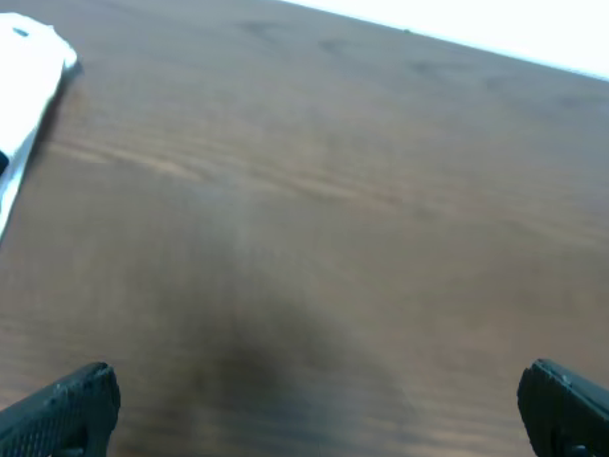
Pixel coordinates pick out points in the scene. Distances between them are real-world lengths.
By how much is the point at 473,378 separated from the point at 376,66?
34.8cm

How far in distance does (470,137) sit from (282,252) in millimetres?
247

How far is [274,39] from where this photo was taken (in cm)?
46.3

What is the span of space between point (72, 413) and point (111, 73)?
349 mm

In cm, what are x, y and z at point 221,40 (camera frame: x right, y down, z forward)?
(-8.4, -19.1, 44.0)

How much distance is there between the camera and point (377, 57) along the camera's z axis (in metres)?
0.48

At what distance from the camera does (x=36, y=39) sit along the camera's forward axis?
1.068 ft

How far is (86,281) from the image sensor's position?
9.35 inches

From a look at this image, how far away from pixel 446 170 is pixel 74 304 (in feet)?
0.97

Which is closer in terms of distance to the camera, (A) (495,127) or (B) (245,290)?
(B) (245,290)

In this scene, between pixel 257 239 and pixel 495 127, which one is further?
pixel 495 127

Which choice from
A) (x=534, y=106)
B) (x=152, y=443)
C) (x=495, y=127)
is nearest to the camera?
(x=152, y=443)

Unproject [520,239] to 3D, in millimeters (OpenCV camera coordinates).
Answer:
(171, 8, 332)

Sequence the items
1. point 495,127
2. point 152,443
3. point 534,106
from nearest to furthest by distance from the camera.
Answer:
point 152,443, point 495,127, point 534,106

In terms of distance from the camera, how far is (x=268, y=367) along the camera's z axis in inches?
8.87

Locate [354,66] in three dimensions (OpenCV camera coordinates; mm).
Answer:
(53, -173, 459)

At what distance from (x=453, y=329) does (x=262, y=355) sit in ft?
0.39

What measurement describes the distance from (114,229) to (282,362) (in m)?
0.13

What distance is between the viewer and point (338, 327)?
0.25 meters

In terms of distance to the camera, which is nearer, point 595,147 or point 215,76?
point 215,76

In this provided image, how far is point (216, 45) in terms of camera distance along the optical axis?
429mm

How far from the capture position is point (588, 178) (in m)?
0.41

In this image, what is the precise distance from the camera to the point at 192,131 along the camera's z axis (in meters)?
0.34
